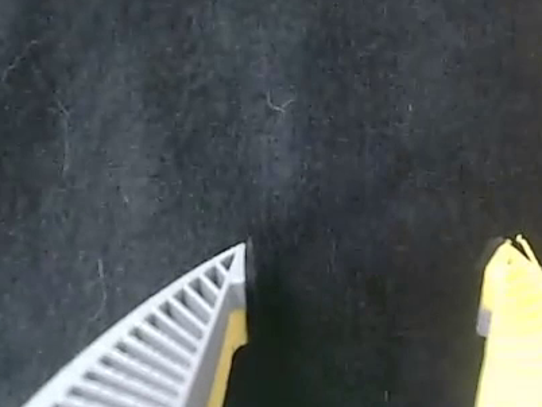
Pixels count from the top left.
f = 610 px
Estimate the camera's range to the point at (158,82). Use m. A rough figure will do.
0.14m
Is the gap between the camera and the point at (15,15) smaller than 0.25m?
yes
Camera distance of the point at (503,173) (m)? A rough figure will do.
0.14m
